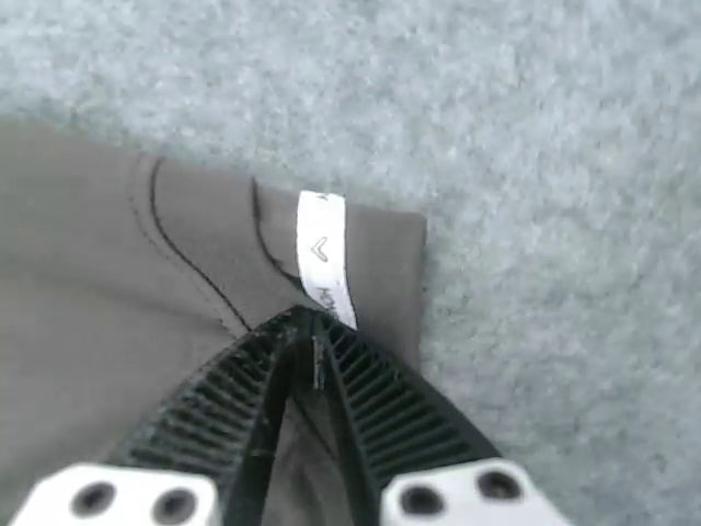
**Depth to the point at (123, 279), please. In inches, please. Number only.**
4.8

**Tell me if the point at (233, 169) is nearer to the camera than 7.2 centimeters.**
no

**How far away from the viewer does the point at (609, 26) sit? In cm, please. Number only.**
11.1

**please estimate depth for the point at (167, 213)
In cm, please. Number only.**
11.8

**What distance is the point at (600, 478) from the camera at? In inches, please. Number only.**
5.0

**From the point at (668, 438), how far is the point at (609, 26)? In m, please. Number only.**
0.101

